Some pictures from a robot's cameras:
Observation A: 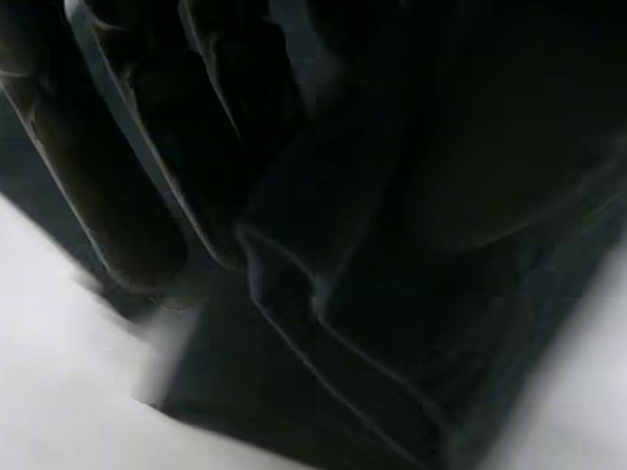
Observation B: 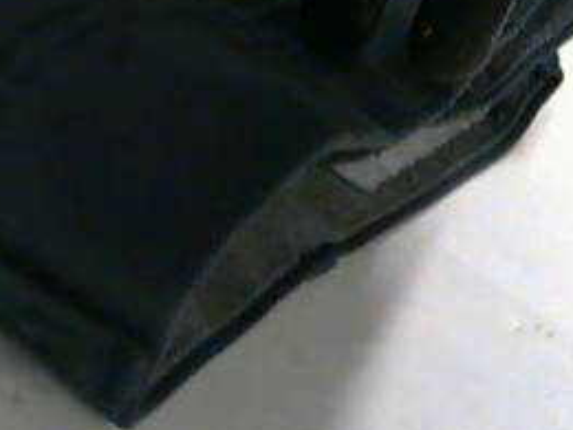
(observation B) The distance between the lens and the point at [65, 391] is 13 centimetres.
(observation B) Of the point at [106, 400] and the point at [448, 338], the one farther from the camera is the point at [448, 338].
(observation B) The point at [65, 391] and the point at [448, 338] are 8 centimetres apart.
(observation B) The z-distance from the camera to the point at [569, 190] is 25 centimetres.
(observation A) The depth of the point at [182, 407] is 28 centimetres.
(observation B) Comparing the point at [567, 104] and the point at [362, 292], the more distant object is the point at [567, 104].
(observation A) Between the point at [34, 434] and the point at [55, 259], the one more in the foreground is the point at [34, 434].
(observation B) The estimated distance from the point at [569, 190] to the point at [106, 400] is 16 centimetres.
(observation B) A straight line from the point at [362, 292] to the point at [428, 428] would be 3 centimetres long.
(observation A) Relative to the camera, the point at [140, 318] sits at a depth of 32 centimetres.
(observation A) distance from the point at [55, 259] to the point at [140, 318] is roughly 8 centimetres
